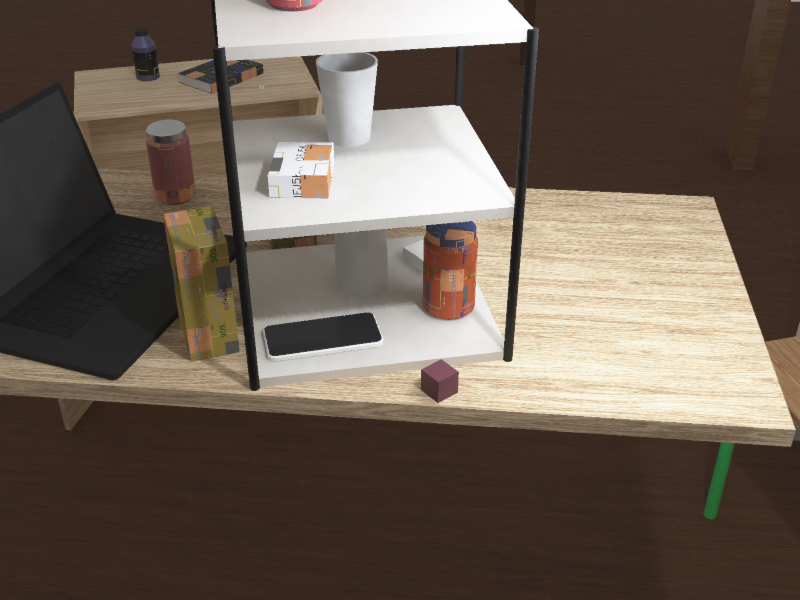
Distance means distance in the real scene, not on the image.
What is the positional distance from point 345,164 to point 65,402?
1.477 m

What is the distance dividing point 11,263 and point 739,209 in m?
2.703

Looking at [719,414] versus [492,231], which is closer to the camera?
[719,414]

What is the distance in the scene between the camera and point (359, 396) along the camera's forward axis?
1177 mm

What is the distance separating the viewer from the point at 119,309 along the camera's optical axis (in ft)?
4.298

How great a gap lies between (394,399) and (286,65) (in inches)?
63.17

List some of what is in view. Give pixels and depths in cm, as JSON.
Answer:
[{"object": "mug", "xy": [361, 262], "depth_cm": 130.2}, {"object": "box", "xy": [301, 170], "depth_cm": 112.4}]

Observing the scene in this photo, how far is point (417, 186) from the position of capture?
45.52 inches

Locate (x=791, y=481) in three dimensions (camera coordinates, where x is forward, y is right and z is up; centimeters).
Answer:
(229.7, 92.3, -42.8)

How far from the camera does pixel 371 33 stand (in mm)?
988

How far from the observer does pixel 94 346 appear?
48.85 inches

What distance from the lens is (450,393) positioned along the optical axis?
3.850 feet

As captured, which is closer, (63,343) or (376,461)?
(63,343)

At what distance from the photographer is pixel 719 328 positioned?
129.4 centimetres

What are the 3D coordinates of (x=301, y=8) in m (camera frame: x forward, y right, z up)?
(1.043, -0.106, 0.312)

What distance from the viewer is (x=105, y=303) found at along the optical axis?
1320mm

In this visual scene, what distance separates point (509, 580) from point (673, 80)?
9.914ft

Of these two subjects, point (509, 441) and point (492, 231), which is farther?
point (509, 441)
